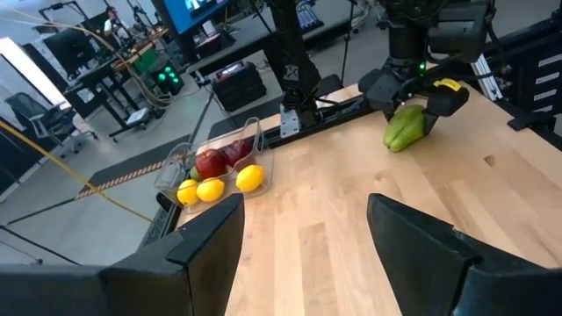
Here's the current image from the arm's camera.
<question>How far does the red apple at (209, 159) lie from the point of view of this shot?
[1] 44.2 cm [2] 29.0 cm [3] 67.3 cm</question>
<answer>[3]</answer>
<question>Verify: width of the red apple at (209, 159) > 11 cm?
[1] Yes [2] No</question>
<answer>[2]</answer>
